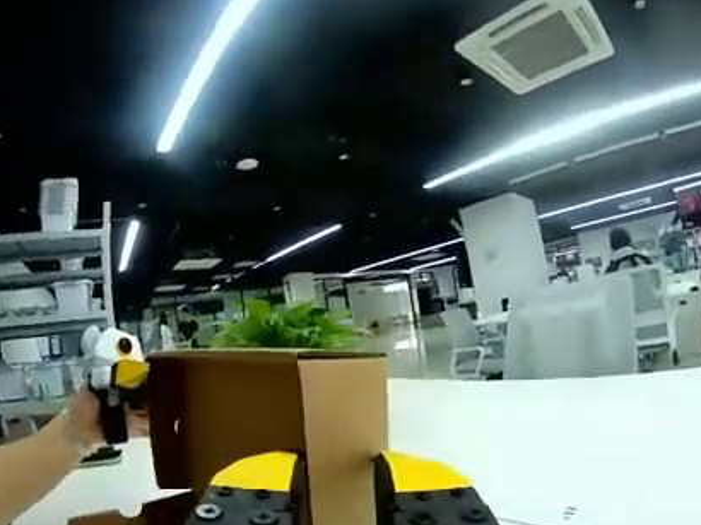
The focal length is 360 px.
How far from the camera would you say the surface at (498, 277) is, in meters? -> 5.191 meters
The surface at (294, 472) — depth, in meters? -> 0.090 meters
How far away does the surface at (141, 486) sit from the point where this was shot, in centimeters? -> 47.4 centimeters
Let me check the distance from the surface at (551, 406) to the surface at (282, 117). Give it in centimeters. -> 271.1 centimeters
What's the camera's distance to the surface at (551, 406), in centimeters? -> 64.3 centimeters
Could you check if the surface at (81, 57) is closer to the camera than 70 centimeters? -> No
